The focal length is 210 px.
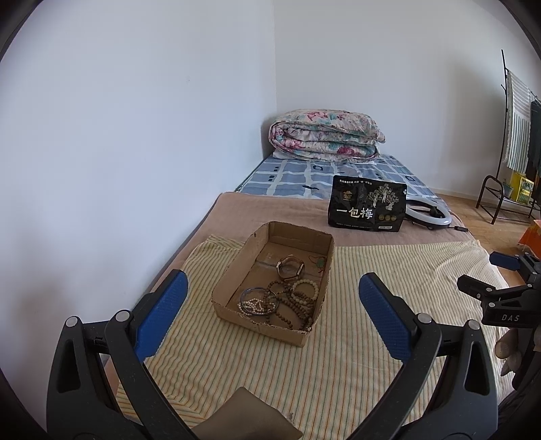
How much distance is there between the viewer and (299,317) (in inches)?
13.05

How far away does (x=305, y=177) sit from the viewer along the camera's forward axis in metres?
0.994

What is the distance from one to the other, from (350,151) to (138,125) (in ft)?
3.909

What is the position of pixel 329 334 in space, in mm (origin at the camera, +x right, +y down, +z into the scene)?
(100, 208, 306)

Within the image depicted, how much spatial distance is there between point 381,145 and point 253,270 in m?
1.652

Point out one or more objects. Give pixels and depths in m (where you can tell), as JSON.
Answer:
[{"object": "folded floral quilt", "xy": [326, 135], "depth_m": 1.202}, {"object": "ring light", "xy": [428, 212]}, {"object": "black snack bag", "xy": [367, 210], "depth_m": 0.559}, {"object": "wristwatch", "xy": [290, 267], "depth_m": 0.446}, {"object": "pale bead bracelet", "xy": [305, 288]}, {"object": "clothes rack", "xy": [503, 124]}]

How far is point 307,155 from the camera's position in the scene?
1268mm

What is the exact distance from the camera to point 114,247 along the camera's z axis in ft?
1.020

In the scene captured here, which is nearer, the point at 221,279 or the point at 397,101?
the point at 221,279

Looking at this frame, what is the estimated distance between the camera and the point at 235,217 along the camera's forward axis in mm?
653

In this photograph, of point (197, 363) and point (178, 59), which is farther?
point (178, 59)

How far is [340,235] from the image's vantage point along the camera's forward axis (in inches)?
22.06

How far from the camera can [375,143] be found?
1147 millimetres

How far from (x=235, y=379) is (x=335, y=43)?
1.985m

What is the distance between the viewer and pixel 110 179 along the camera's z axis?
0.292 m

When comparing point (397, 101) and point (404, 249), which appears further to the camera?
point (397, 101)

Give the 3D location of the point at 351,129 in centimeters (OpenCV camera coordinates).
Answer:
(48.4, -50.5, 112.2)

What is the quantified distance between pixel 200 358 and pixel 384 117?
6.227ft
